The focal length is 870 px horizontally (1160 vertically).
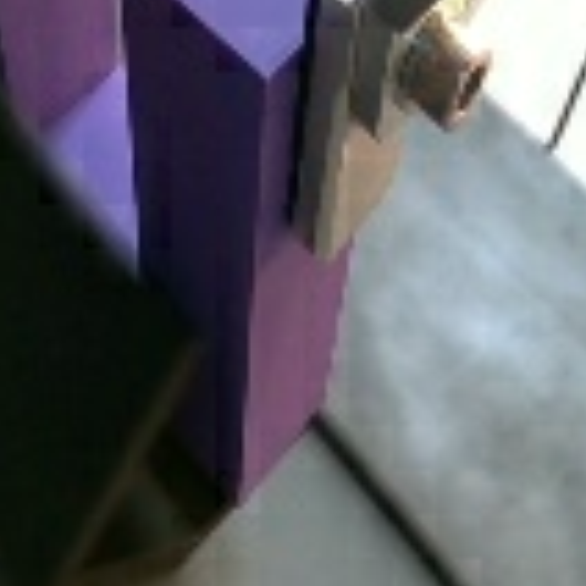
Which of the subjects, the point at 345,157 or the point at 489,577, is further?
the point at 489,577

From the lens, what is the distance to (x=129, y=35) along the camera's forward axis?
13.1 cm

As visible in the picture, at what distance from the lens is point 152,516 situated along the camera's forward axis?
0.637 feet

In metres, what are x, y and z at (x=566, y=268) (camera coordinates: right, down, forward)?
(0.135, -0.009, 0.448)

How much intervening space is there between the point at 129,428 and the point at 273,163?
46 millimetres

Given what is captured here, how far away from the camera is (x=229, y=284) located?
5.68 inches

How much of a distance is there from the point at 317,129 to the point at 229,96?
13 mm

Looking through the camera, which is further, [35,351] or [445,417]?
[445,417]

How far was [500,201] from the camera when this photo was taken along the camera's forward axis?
462 millimetres

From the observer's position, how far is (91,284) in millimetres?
153

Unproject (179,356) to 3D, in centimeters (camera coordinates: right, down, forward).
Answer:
(-1.9, 0.8, 14.6)

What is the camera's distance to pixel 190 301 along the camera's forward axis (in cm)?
15.6

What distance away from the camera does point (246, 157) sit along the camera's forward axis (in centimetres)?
12.5

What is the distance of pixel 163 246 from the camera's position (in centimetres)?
15.4

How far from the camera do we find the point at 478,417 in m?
0.394

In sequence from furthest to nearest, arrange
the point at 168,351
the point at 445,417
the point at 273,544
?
the point at 445,417
the point at 273,544
the point at 168,351

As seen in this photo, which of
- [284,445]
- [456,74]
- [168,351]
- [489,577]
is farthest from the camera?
[489,577]

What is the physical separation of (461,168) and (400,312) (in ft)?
0.278

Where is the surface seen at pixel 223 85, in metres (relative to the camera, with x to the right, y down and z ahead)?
(-0.010, -0.022, 0.121)

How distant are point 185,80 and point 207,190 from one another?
0.049ft

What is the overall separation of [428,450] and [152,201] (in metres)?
0.255

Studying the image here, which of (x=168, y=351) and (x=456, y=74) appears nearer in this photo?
(x=456, y=74)

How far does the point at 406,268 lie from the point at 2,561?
29.7 centimetres
